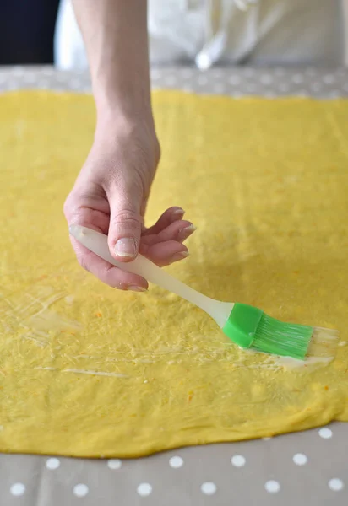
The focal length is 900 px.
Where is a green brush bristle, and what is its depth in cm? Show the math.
Position in the image: (267, 332)
Endpoints: (227, 320), (308, 346)
Span in pixels = √((308 - 227)² + (346 - 320)²) = 85 px
Actual span ≈ 5.7 cm
Depth = focal length · actual span / span in pixels = 900 · 5.7 / 85 = 60.4 cm
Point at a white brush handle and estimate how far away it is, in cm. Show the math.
Position in the image: (150, 274)
Endpoints: (69, 228), (228, 314)
Span in pixels = √((228 - 69)² + (314 - 228)²) = 181 px
Actual span ≈ 12.3 cm
Depth = focal length · actual span / span in pixels = 900 · 12.3 / 181 = 61.2 cm
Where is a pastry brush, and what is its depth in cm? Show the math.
Position in the image: (224, 314)
Endpoints: (69, 230), (330, 347)
Span in pixels = √((330 - 69)² + (347 - 230)²) = 286 px
Actual span ≈ 19.1 cm
Depth = focal length · actual span / span in pixels = 900 · 19.1 / 286 = 60.1 cm
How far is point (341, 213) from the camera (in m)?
0.745
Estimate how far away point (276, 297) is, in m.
0.649
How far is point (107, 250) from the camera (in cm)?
61.7
